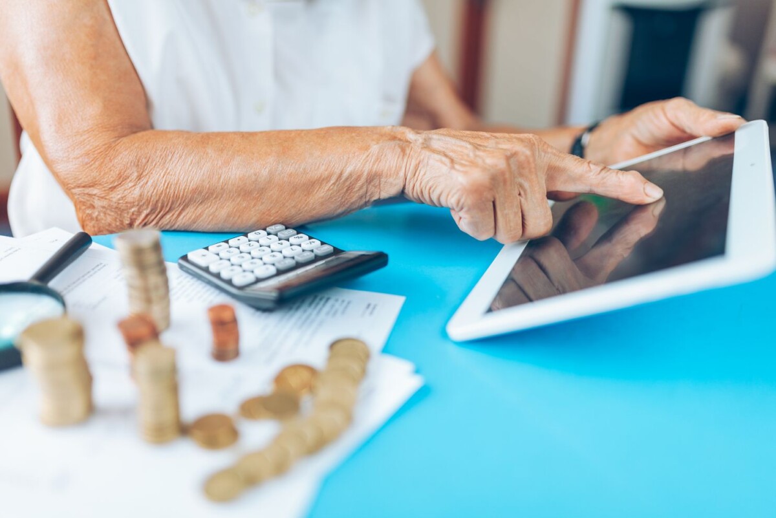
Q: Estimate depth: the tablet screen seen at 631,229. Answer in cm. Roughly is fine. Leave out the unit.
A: 57
